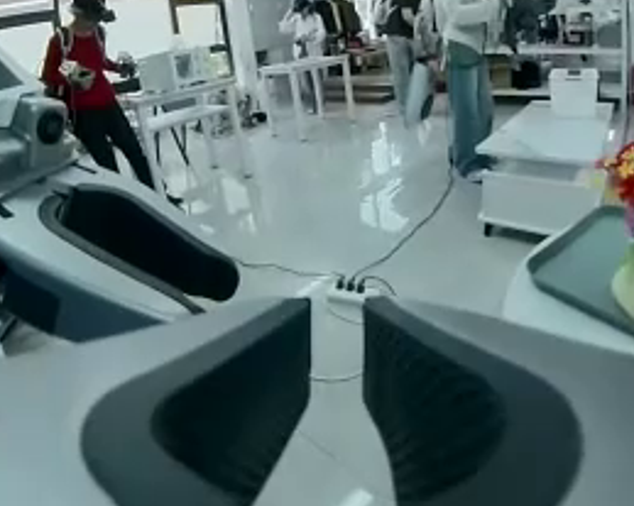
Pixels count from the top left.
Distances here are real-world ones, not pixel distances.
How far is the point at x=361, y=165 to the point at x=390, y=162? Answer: 0.22 metres
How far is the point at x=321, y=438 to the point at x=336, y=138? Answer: 2.70 metres
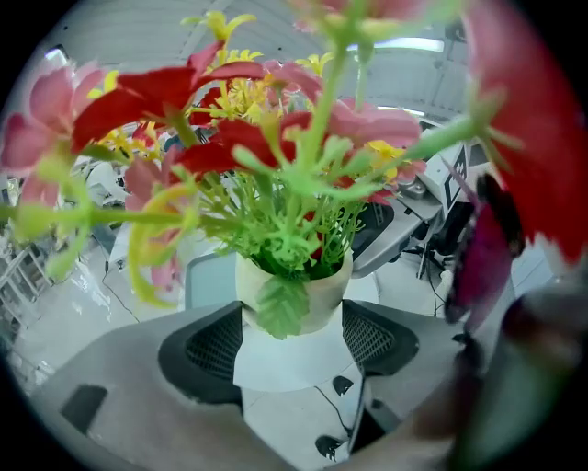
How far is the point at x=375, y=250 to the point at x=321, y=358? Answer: 0.20 metres
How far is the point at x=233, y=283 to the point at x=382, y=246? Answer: 0.31 metres
